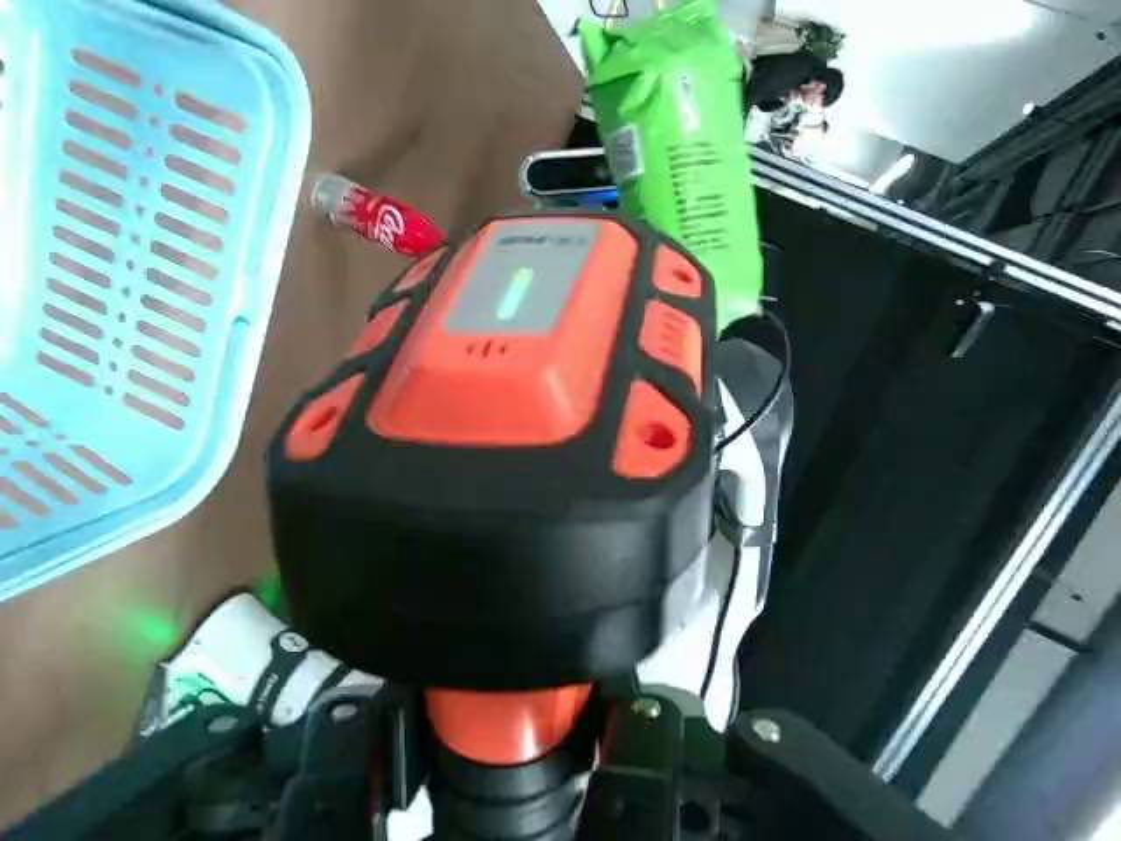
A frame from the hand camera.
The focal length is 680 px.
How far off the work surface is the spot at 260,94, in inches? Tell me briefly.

Its height is 6.2 inches.

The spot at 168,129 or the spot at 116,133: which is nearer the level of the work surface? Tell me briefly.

It's the spot at 116,133.

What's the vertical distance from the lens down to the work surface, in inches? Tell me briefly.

The camera is at 18.2 inches.

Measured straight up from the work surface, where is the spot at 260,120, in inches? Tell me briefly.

It's 6.2 inches up.

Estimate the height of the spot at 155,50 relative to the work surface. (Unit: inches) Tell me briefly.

It's 3.4 inches up.

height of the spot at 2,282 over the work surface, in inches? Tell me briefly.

It's 0.0 inches up.

